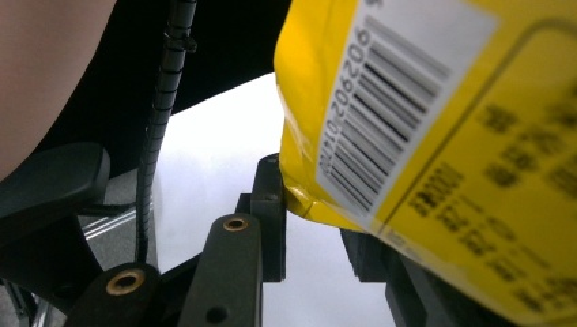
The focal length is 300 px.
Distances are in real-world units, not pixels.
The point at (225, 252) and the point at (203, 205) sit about 229 millimetres from each other.
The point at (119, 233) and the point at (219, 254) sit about 1308 millimetres from each other.
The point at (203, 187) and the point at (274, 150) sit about 81 millimetres from each other.
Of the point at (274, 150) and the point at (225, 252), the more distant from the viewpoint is the point at (274, 150).
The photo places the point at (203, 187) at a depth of 300 millimetres.
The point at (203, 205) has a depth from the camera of 284 millimetres.
